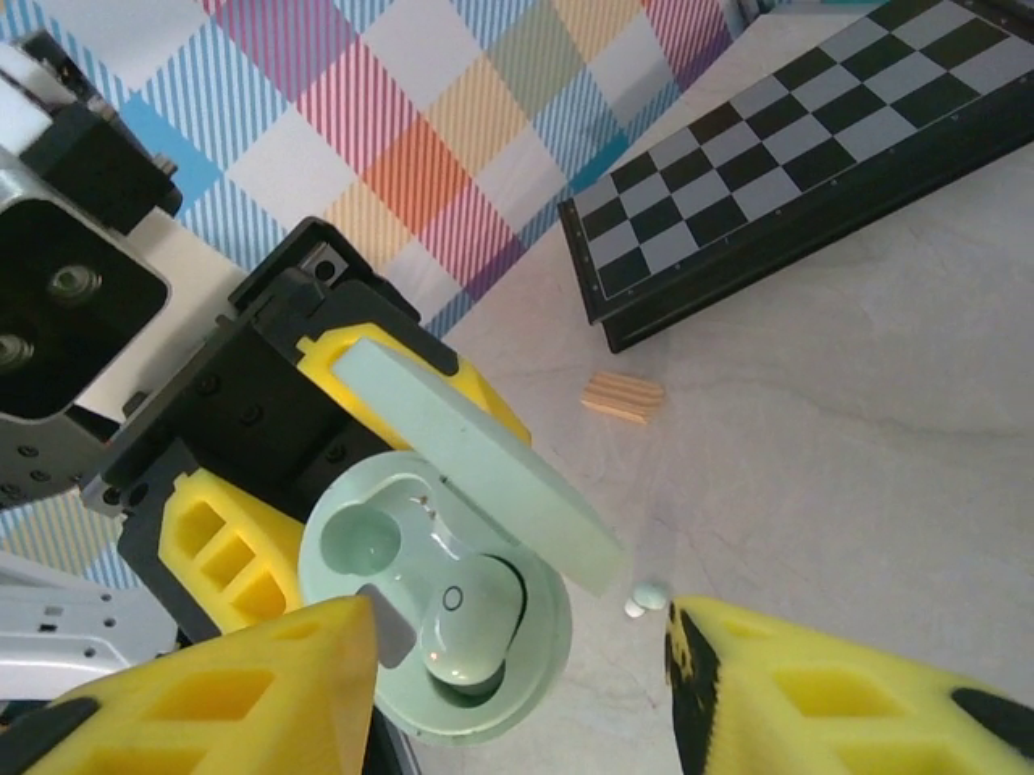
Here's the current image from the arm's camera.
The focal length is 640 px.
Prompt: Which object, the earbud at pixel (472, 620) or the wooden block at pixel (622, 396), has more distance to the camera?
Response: wooden block

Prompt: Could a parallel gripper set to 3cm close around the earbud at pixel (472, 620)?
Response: yep

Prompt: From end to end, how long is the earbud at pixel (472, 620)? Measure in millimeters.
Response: 21

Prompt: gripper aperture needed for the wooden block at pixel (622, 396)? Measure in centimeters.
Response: 3.2

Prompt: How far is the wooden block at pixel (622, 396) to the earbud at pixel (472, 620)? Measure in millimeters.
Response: 388

